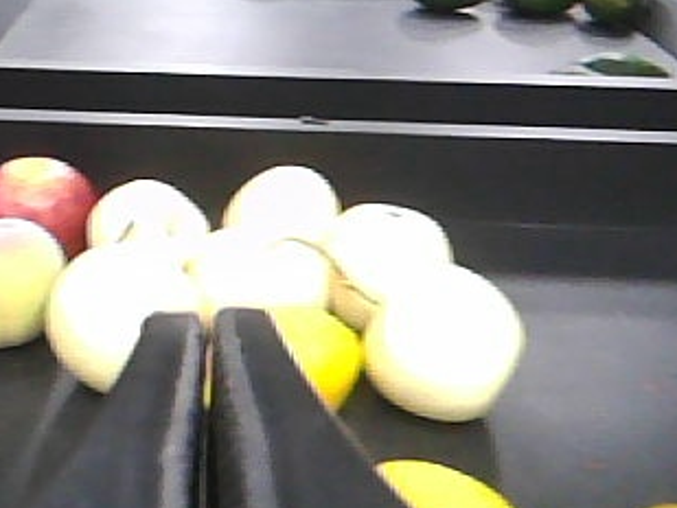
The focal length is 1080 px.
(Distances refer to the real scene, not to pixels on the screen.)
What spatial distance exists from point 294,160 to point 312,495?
28.71 inches

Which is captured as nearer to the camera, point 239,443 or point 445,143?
point 239,443

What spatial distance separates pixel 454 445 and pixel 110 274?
20.1cm

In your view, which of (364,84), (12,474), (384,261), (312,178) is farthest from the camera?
(364,84)

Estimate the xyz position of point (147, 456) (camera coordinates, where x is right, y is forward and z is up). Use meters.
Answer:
(-0.015, 0.087, -0.016)

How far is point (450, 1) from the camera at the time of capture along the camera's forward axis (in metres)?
1.34

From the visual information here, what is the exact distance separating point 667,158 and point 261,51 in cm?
48.6

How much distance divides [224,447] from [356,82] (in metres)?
0.81

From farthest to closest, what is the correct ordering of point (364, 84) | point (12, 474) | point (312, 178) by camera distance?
point (364, 84)
point (312, 178)
point (12, 474)

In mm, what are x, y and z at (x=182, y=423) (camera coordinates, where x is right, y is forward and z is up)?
(-13, 93, -14)

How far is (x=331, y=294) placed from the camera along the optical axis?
25.70 inches

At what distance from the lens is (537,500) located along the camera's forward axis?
0.56m

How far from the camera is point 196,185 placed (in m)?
0.81

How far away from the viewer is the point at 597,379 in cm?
66.3

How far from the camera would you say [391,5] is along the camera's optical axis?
4.509ft

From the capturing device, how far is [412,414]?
24.12 inches

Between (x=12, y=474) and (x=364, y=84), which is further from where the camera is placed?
(x=364, y=84)

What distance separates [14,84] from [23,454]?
0.41m

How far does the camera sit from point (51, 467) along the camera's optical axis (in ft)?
1.83

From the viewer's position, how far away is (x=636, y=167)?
0.83m

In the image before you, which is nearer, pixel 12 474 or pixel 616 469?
pixel 12 474

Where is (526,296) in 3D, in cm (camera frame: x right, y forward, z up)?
(12.2, 74.5, -2.7)

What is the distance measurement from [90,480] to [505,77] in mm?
864
